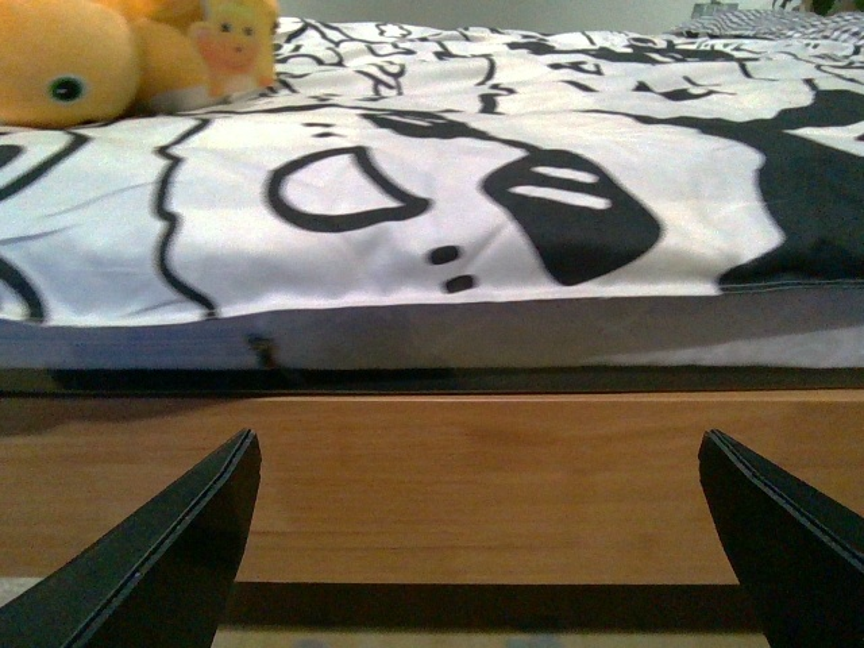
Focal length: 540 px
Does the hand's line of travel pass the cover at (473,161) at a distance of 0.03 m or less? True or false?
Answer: true
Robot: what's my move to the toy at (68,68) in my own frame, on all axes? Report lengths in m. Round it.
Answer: To get to the toy at (68,68): 0.20 m to the left, 0.05 m up and 0.23 m forward.
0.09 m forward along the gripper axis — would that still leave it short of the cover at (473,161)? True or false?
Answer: true
